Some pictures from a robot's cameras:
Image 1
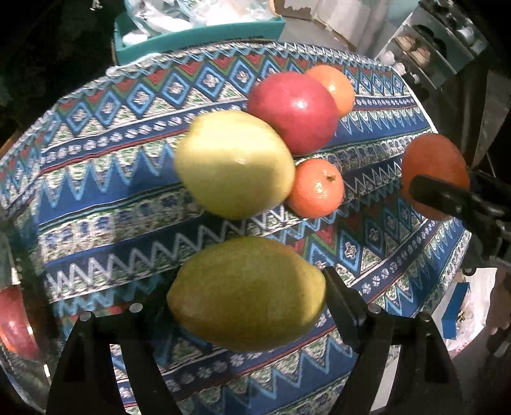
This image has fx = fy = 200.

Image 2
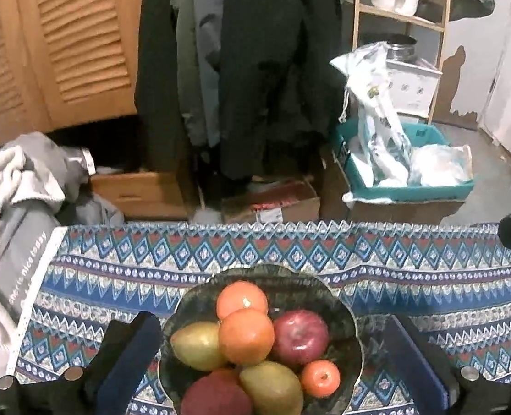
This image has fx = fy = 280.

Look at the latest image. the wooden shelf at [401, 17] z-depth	0.580 metres
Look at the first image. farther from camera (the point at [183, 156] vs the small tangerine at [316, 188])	The small tangerine at [316, 188]
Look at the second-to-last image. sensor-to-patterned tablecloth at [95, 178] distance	0.117 metres
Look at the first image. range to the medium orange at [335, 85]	0.146 metres
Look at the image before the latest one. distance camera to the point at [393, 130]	0.223 metres
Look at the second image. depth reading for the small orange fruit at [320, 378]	0.253 metres
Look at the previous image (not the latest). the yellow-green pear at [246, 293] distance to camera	0.070 metres
